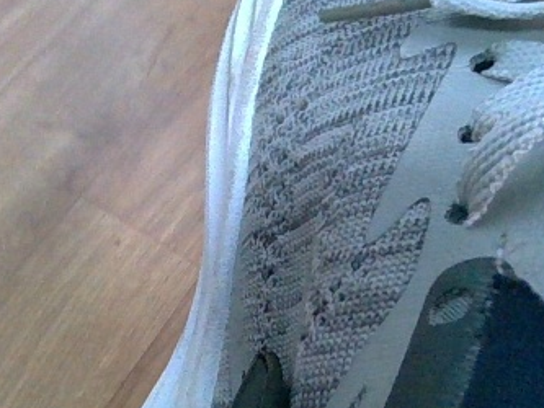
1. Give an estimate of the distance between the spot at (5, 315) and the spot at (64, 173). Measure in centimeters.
They're about 13.1 centimeters apart.
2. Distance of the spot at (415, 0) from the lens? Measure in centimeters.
The depth is 11.5 centimeters.
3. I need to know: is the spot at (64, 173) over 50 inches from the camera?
no
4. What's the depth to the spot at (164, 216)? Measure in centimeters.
Estimated at 54.5 centimeters.
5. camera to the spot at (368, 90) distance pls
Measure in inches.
Depth: 4.3 inches.
